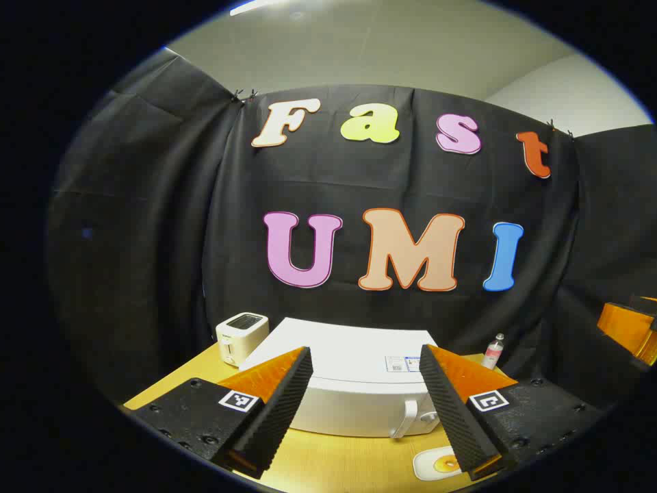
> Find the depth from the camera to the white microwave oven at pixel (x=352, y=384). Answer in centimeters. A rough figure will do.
About 28 centimeters
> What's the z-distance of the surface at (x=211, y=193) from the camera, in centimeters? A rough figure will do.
About 86 centimeters
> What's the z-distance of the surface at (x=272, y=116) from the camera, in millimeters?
About 816 millimeters
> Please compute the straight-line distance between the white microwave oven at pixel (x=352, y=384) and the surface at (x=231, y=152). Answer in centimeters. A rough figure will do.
About 105 centimeters
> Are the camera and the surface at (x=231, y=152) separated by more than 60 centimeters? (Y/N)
Y
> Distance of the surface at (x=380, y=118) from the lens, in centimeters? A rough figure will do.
About 69 centimeters
